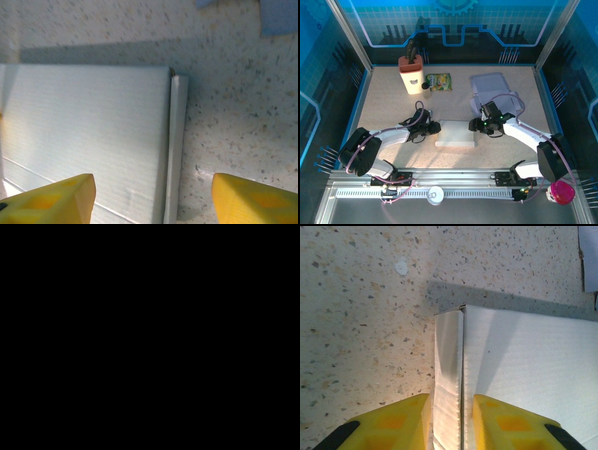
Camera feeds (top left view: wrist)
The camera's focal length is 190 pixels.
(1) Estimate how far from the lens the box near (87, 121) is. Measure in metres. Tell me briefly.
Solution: About 0.155 metres from the camera.
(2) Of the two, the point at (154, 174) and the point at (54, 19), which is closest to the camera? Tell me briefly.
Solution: Pretty sure it's the point at (154, 174).
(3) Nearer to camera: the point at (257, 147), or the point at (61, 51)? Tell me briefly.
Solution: I'd say the point at (257, 147).
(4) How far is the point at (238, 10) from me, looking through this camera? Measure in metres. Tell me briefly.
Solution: 0.112 metres.
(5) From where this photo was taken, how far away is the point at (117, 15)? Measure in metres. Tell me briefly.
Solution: About 0.150 metres from the camera.
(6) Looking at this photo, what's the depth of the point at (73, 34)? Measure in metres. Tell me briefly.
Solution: 0.174 metres or so.
